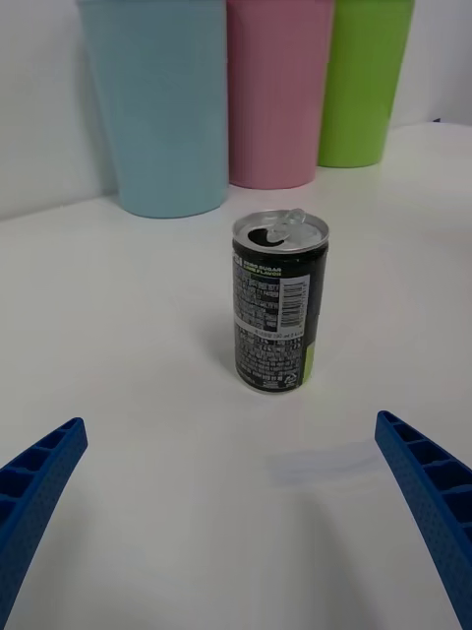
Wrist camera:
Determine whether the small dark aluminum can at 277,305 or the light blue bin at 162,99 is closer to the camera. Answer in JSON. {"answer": "small dark aluminum can"}
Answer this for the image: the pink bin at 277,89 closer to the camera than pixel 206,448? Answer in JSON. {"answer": false}
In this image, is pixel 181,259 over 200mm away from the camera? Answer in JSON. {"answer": true}
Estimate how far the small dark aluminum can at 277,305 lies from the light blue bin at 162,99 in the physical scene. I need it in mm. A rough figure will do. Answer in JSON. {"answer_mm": 320}
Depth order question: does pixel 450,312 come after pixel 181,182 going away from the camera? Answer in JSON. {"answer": false}
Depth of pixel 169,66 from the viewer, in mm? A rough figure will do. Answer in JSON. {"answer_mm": 392}
